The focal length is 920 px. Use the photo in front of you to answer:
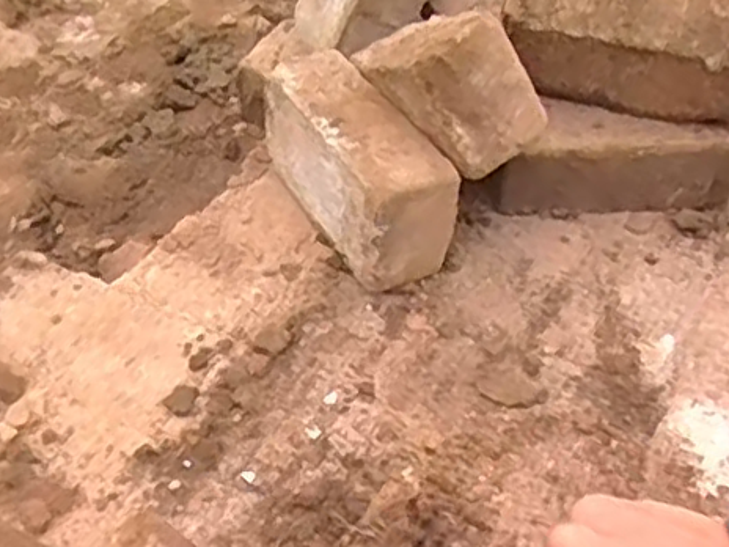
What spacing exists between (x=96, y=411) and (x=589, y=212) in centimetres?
46.0

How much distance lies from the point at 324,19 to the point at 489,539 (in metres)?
0.54

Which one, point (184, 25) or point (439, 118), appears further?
point (184, 25)

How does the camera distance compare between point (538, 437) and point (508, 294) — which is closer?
point (538, 437)

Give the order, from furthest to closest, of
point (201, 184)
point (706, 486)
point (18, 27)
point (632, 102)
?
point (18, 27), point (201, 184), point (632, 102), point (706, 486)

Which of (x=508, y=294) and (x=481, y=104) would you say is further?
(x=508, y=294)

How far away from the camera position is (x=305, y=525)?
0.62 m

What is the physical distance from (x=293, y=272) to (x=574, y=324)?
9.44 inches

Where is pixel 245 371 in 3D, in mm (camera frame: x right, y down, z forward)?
(-91, 76, 708)

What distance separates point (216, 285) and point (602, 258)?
0.34m

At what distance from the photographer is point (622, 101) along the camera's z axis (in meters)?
0.80

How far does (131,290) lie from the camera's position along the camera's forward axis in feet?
2.54

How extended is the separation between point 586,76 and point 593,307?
19.7 centimetres

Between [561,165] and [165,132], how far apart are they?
481 mm

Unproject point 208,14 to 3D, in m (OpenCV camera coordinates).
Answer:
(-0.210, -0.347, 1.231)

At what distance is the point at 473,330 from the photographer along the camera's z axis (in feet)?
2.44

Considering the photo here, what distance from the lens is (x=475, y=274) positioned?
78.9cm

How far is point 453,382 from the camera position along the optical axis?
70.6 cm

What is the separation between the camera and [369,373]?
0.72 m

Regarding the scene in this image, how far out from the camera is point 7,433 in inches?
26.35

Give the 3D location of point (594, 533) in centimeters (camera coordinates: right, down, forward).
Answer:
(8.7, 9.8, 34.7)

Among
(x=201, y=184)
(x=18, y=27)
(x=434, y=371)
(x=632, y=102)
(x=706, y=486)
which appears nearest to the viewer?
(x=706, y=486)

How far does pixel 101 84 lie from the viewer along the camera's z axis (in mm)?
1118
